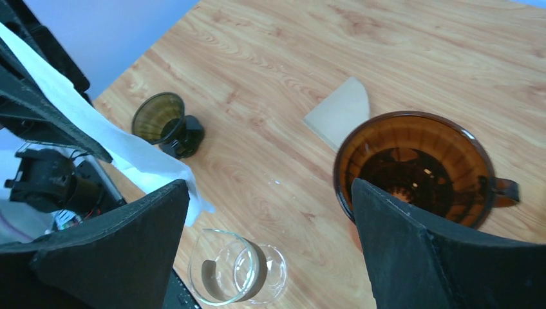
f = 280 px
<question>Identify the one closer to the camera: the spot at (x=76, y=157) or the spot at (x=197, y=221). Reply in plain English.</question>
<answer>Comparing the spot at (x=76, y=157) with the spot at (x=197, y=221), the nearer to the camera is the spot at (x=197, y=221).</answer>
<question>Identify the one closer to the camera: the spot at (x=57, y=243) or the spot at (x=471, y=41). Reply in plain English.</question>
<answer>Comparing the spot at (x=57, y=243) with the spot at (x=471, y=41), the nearer to the camera is the spot at (x=57, y=243).</answer>
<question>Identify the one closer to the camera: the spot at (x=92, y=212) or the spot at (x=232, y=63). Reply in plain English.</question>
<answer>Comparing the spot at (x=92, y=212) with the spot at (x=232, y=63), the nearer to the camera is the spot at (x=92, y=212).</answer>
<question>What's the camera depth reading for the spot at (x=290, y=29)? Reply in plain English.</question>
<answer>The scene depth at the spot at (x=290, y=29) is 58.8 cm.</answer>
